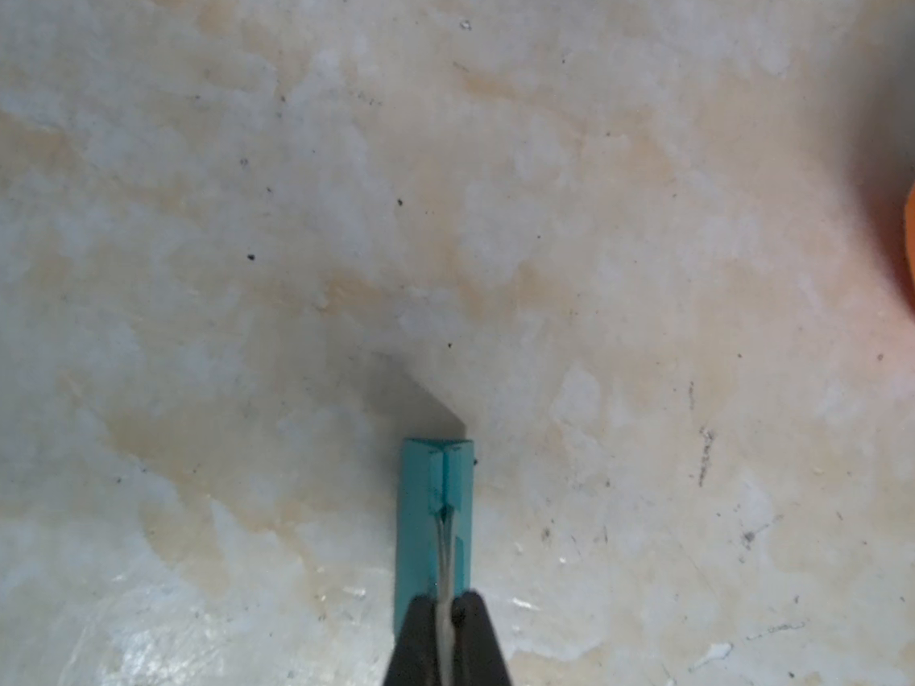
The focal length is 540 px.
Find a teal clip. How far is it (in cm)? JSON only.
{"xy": [433, 514], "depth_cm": 13.9}
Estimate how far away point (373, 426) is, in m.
0.151
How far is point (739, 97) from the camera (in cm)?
18.2
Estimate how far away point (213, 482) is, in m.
0.143
